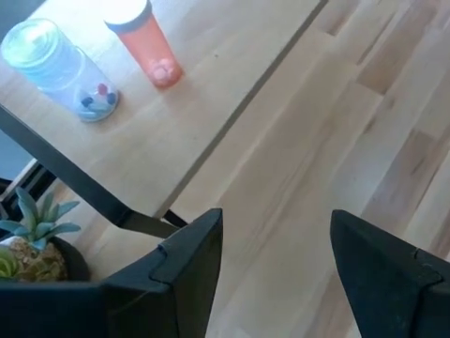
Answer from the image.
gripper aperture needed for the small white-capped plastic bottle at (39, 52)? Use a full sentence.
Side to side, the width of the small white-capped plastic bottle at (39, 52) is about 3.3 cm.

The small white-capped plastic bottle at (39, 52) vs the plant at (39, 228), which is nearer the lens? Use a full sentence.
The small white-capped plastic bottle at (39, 52) and the plant at (39, 228) differ in depth, and the closer of them is the small white-capped plastic bottle.

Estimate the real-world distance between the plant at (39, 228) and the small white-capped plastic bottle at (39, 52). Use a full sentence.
distance from the plant at (39, 228) to the small white-capped plastic bottle at (39, 52) is roughly 17.0 cm

